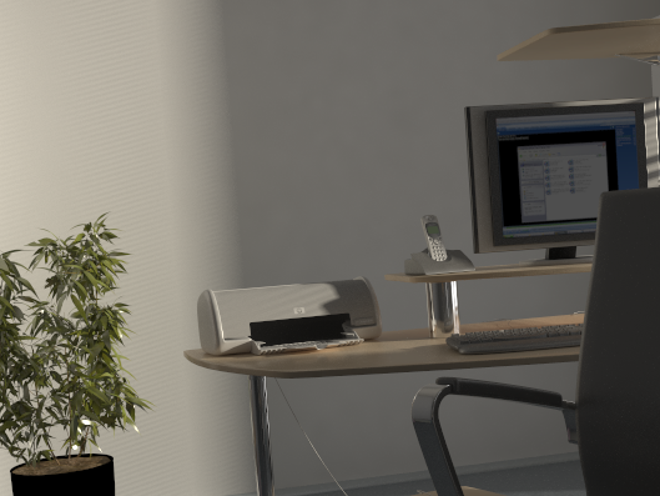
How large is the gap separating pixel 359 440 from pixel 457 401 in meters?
0.43

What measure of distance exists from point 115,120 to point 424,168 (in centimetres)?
121

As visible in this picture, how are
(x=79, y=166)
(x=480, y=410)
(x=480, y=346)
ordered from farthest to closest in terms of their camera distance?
(x=480, y=410)
(x=79, y=166)
(x=480, y=346)

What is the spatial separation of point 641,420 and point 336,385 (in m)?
2.74

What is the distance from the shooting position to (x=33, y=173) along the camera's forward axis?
417cm

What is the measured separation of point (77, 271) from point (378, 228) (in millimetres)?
1264

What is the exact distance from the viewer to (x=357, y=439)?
439 centimetres

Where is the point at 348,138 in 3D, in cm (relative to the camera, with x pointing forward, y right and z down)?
(439, 8, -43)

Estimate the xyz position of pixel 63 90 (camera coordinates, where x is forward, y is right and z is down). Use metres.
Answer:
(4.19, -0.98, -0.58)

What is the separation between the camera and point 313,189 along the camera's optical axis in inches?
172

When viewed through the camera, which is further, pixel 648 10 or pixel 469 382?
pixel 648 10

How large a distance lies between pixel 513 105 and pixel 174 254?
182 centimetres

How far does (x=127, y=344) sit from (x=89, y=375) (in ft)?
1.16

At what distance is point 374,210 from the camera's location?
4.41m

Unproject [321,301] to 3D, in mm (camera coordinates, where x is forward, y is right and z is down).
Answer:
(2780, -21, 135)

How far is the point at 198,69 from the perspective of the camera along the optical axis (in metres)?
4.28

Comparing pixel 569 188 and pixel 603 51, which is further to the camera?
pixel 603 51

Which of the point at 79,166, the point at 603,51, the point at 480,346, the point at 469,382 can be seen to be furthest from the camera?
the point at 79,166

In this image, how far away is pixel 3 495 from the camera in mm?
4147

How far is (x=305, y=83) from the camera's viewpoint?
4358mm

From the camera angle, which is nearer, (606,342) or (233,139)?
(606,342)

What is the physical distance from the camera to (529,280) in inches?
178

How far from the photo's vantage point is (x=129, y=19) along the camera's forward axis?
4.24 m
